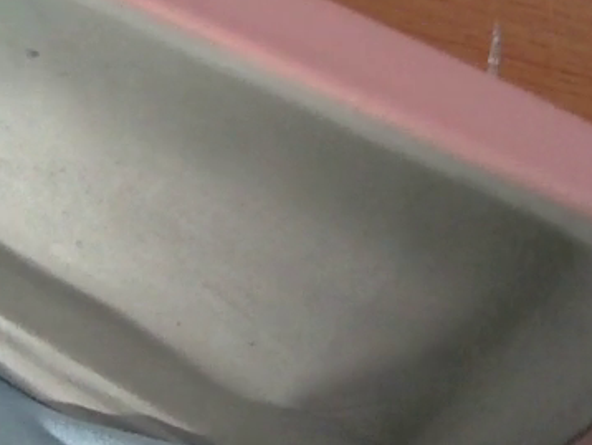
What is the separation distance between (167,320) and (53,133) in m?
0.033

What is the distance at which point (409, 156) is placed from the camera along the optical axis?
0.248 ft

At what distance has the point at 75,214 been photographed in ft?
0.327

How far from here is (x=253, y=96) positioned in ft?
0.262

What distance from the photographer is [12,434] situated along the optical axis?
0.306 ft

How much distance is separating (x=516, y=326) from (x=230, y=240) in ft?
0.130

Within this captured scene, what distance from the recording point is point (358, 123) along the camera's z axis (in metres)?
0.076

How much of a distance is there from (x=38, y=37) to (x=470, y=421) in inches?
3.12

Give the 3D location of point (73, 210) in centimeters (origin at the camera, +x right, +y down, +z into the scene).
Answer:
(-3.5, -0.2, 10.0)

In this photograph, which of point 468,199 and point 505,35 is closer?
point 468,199

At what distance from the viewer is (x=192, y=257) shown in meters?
0.095

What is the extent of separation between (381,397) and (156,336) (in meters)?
0.036

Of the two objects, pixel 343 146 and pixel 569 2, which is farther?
pixel 569 2

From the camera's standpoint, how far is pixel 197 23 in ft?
0.255

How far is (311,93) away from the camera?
0.077 metres

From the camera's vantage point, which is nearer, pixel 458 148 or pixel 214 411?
pixel 458 148

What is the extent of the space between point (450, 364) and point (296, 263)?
0.97 inches

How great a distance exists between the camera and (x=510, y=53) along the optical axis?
0.342 ft

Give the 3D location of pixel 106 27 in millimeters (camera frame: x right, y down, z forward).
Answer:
(-24, -25, 83)

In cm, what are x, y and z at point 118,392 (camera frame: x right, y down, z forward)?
(-2.7, 2.6, 9.5)

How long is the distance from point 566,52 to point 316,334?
58 mm
